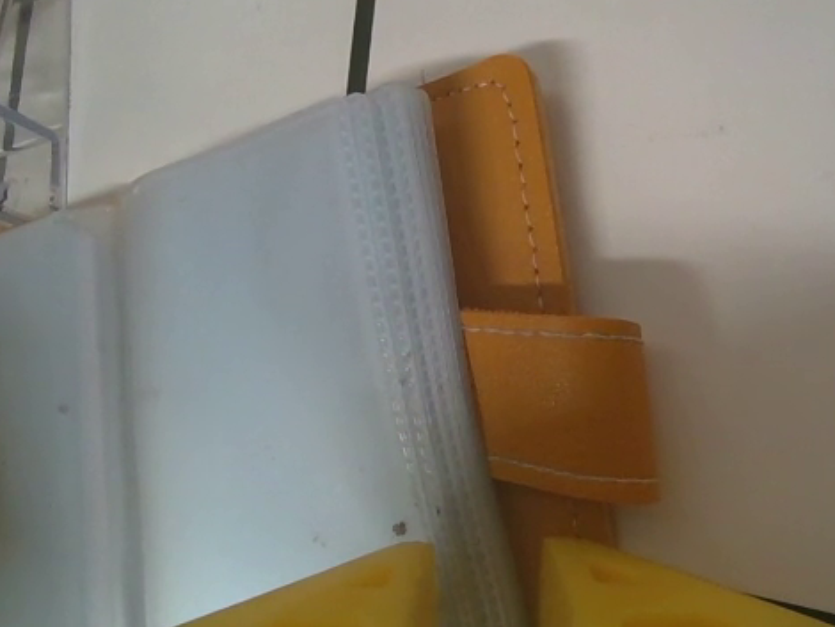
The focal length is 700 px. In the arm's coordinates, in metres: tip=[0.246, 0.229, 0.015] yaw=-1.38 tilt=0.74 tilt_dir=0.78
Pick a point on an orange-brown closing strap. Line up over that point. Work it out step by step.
Orange-brown closing strap: at (558, 407)
Going straight down, the gripper lands at: (492, 577)
Error right in the image ≈ 0.013 m
Error up in the image ≈ 0.022 m
Image right, in the arm's axes = (cos(yaw), sin(yaw)) = (cos(-1.38), sin(-1.38)) = (0.190, -0.982)
Image up, in the arm's axes = (-sin(yaw), cos(yaw)) = (0.982, 0.190)
Move = error right * image right + error up * image up = 0.013 * (0.190, -0.982) + 0.022 * (0.982, 0.190) = (0.024, -0.009) m
Goal = tip + move = (0.246, 0.229) + (0.024, -0.009) = (0.270, 0.220) m
Distance to move = sqrt(0.024^2 + (-0.009)^2) = 0.026 m
Lined up already (within 0.02 m)? 0.026 >= 0.02, so no
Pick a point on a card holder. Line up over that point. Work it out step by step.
Card holder: at (267, 400)
Going straight down, the gripper lands at: (492, 577)
Error right in the image ≈ -0.031 m
Error up in the image ≈ 0.024 m
Image right, in the arm's axes = (cos(yaw), sin(yaw)) = (cos(-1.38), sin(-1.38)) = (0.190, -0.982)
Image up, in the arm's axes = (-sin(yaw), cos(yaw)) = (0.982, 0.190)
Move = error right * image right + error up * image up = -0.031 * (0.190, -0.982) + 0.024 * (0.982, 0.190) = (0.018, 0.035) m
Goal = tip + move = (0.246, 0.229) + (0.018, 0.035) = (0.264, 0.264) m
Distance to move = sqrt(0.018^2 + 0.035^2) = 0.039 m
Lined up already (within 0.02 m)? 0.039 >= 0.02, so no
